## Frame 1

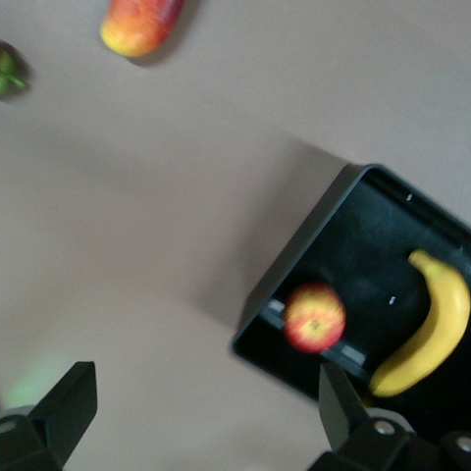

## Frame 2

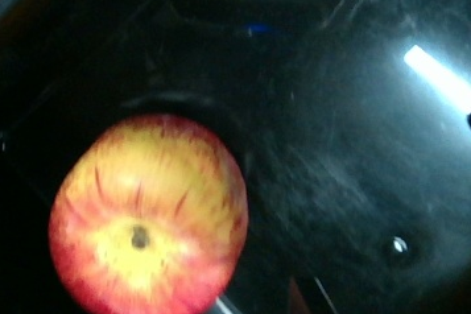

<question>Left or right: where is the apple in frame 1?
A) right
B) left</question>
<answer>A</answer>
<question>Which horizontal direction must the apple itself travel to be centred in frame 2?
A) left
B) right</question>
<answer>B</answer>
